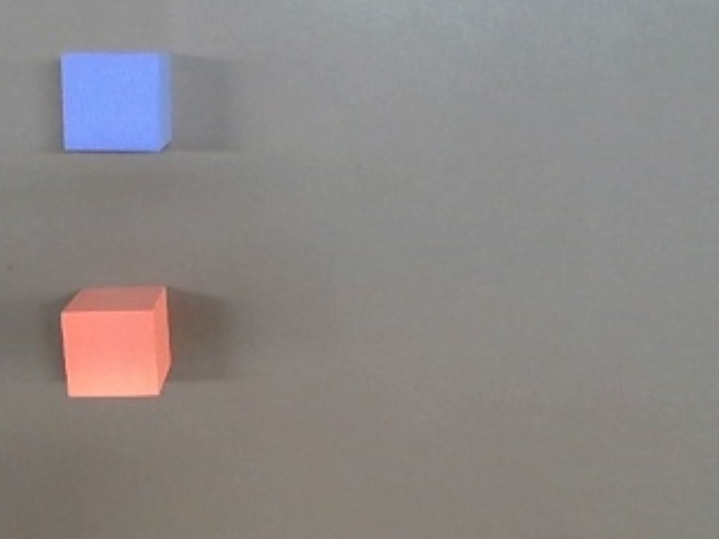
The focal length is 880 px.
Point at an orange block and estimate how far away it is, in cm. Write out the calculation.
Pixel: (111, 325)
Edges: (116, 287), (116, 395)
Size in the image = 395 - 287 = 108 px
Actual size ≈ 7.5 cm
Depth = focal length × actual size / size in the image = 880 × 7.5 / 108 = 61.1 cm
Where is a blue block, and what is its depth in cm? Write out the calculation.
Pixel: (118, 91)
Edges: (64, 102), (170, 102)
Size in the image = 170 - 64 = 106 px
Actual size ≈ 6.5 cm
Depth = focal length × actual size / size in the image = 880 × 6.5 / 106 = 54.0 cm
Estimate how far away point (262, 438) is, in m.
0.654
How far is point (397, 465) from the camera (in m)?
0.654
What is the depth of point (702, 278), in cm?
60.8
